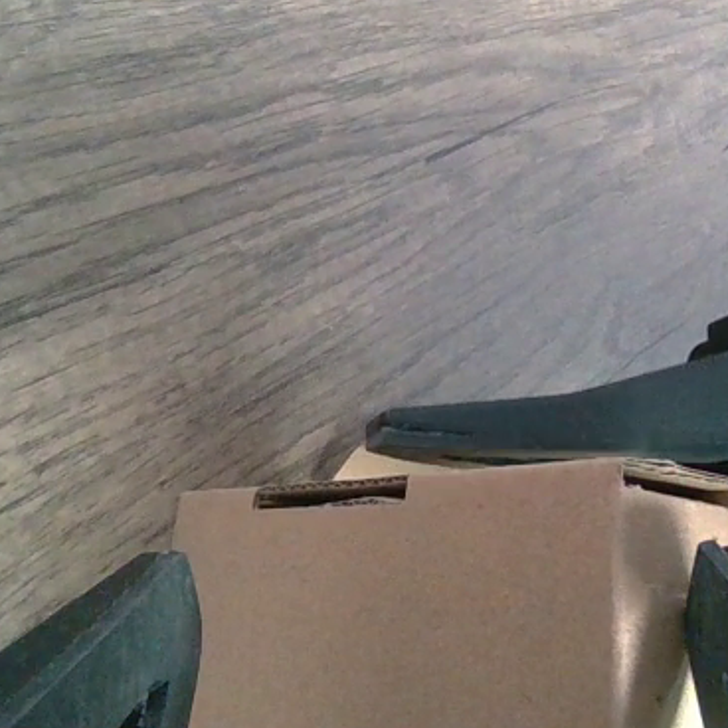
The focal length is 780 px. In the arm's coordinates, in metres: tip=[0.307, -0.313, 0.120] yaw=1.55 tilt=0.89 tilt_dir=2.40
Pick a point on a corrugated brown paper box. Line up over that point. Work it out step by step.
Corrugated brown paper box: pixel (475, 622)
Going straight down, the gripper lands at: (136, 534)
Gap right in the image ≈ 0.017 m
Gap up in the image ≈ -0.008 m
Image right, in the arm's axes = (cos(yaw), sin(yaw)) = (cos(1.55), sin(1.55)) = (0.021, 1.000)
Image up, in the arm's axes = (-sin(yaw), cos(yaw)) = (-1.000, 0.021)
Move = gap right × image right + gap up × image up = 0.017 × (0.021, 1.000) + (-0.008) × (-1.000, 0.021) = (0.008, 0.017) m
Goal = tip + move = (0.307, -0.313) + (0.008, 0.017) = (0.315, -0.296) m
Length of the move = √(0.008² + 0.017²) = 0.019 m
Lined up already (within 0.02 m)? 0.019 < 0.02, so yes
